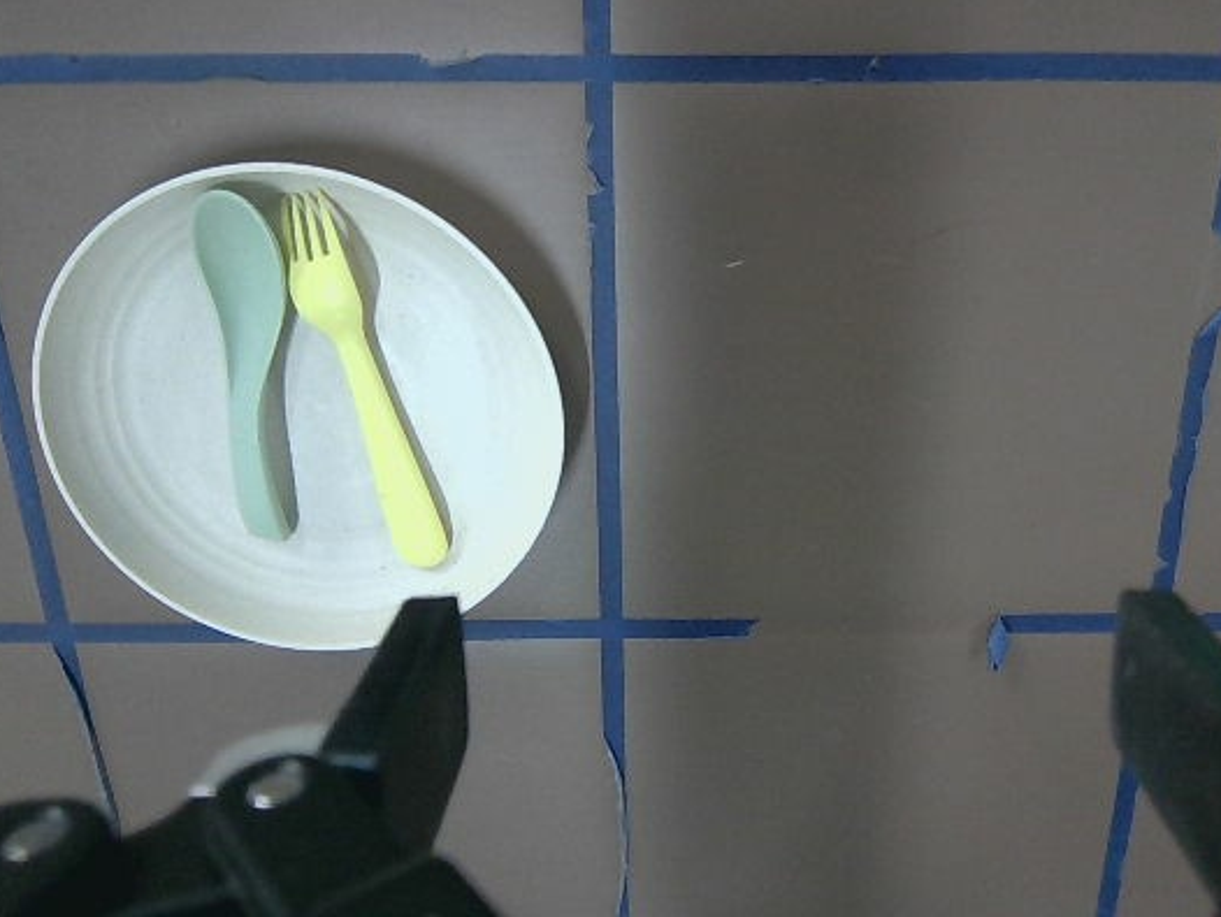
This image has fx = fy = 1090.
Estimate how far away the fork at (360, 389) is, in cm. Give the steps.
Physical span ≈ 15.7 cm
Edge pixels: (291, 196), (424, 568)
Span in the image = √((424 − 291)² + (568 − 196)²) = 395 px
Depth = focal length × physical span / span in the image = 1090 × 15.7 / 395 = 43.3 cm
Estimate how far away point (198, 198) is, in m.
0.392
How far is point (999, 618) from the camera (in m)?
0.474
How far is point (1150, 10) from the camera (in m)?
0.390
